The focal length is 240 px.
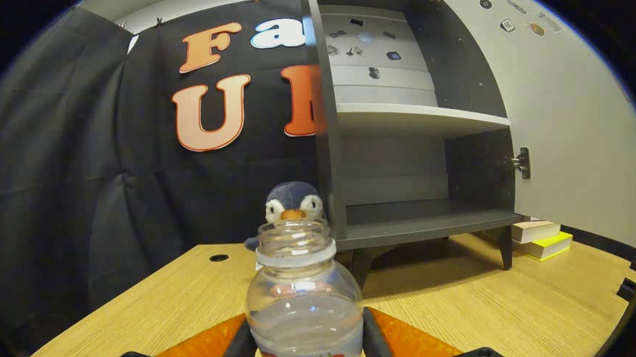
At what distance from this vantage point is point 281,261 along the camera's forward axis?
101 mm

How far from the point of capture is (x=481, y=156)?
1.442 feet

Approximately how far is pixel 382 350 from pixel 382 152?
54.2 centimetres

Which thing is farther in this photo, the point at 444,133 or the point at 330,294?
the point at 444,133

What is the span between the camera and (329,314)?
9.3 centimetres

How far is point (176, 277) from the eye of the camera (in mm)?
436

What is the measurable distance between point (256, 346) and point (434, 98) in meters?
0.742

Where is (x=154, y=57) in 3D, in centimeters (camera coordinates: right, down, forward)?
(-74.1, -69.0, 74.9)

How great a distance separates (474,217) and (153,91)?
3.851ft

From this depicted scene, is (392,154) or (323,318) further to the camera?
(392,154)

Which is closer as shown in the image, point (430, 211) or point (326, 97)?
point (326, 97)

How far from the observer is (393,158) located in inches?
22.74

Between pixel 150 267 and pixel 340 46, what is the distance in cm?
110.9

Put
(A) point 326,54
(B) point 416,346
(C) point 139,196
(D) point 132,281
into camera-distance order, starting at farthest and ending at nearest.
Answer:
(C) point 139,196 > (D) point 132,281 > (A) point 326,54 > (B) point 416,346

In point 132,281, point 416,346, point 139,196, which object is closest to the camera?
point 416,346

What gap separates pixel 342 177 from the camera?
31.3 cm

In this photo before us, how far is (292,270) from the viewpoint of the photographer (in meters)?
0.101

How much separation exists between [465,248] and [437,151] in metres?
0.305

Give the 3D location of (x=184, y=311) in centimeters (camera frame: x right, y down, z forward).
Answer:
(-23.3, 25.6, 29.2)

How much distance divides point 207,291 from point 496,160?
67.7cm

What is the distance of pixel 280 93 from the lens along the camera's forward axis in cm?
75.9

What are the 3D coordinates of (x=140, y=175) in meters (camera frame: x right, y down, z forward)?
(-0.691, -0.040, 0.725)

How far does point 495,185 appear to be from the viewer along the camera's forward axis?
398 millimetres
